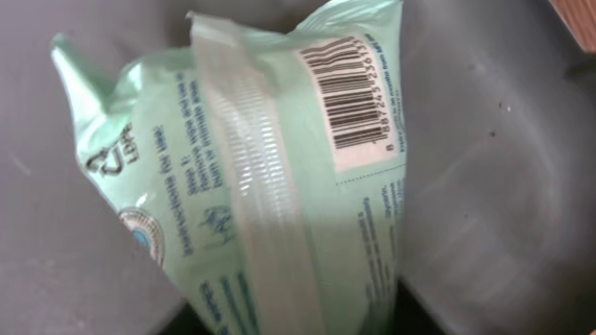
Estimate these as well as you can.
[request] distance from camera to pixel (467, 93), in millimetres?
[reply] Maybe 105 mm.
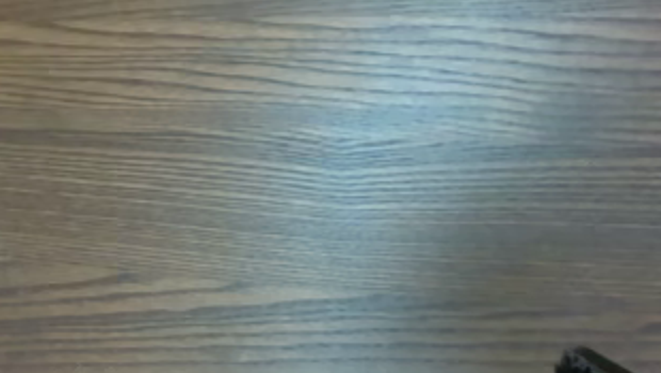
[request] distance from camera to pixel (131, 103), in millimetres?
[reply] Maybe 435 mm.
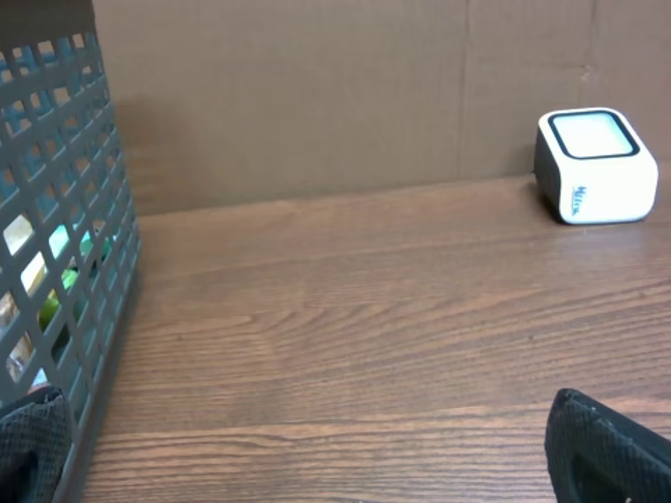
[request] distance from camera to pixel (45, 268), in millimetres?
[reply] Maybe 220 mm.
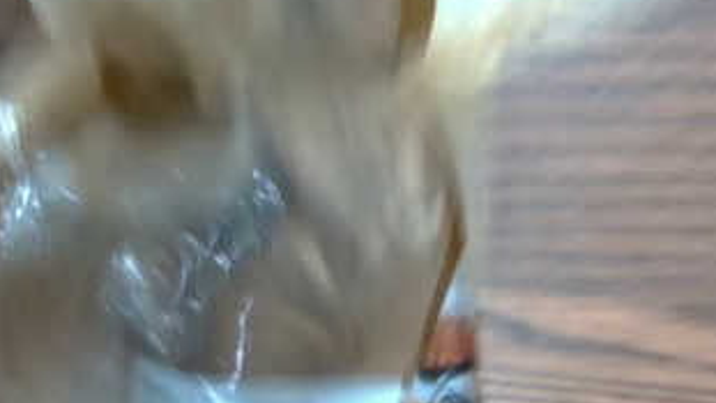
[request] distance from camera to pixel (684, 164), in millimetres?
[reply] Maybe 181 mm.
